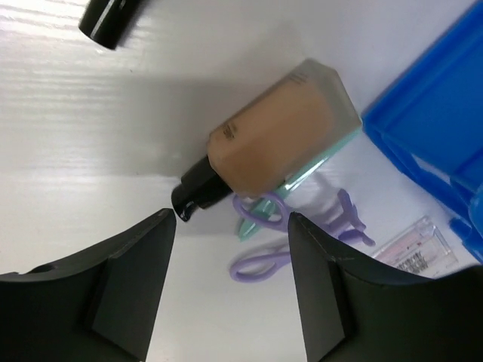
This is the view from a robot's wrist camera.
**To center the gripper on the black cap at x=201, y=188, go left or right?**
Left.

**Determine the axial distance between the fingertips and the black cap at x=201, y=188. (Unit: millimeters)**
Approximately 9mm.

